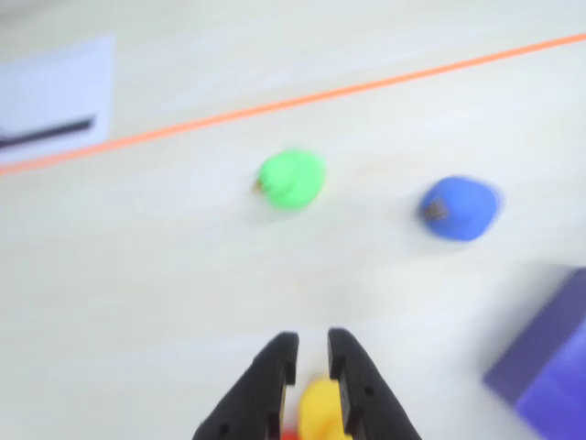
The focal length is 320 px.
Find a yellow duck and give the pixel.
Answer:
[320,408]

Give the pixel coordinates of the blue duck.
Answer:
(458,209)

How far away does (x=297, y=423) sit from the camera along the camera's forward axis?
8.80 inches

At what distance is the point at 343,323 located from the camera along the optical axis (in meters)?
0.24

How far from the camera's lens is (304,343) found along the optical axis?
241mm

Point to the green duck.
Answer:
[291, 179]
